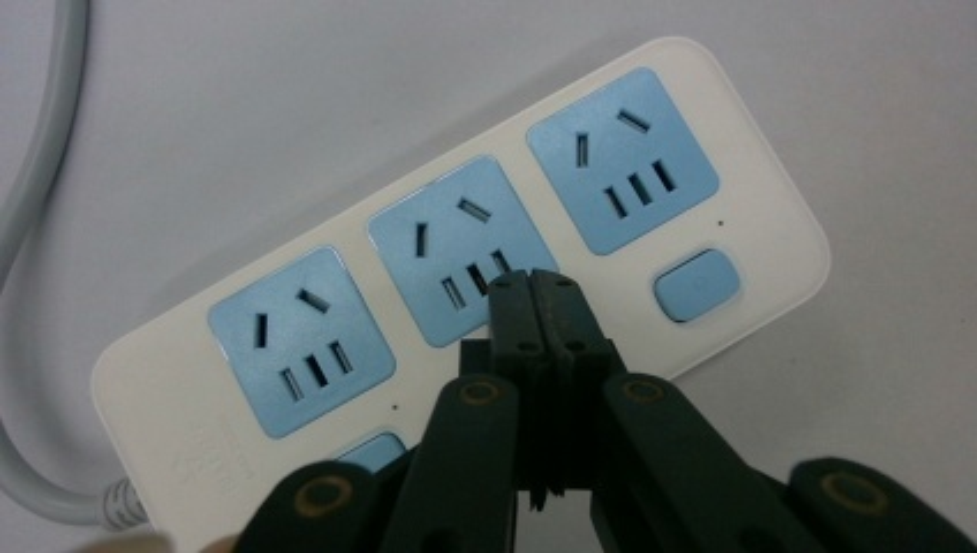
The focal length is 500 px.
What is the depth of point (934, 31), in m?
0.149
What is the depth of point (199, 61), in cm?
15.1
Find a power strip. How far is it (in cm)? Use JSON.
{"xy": [625, 190], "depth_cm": 11.5}
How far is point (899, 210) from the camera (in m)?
0.145
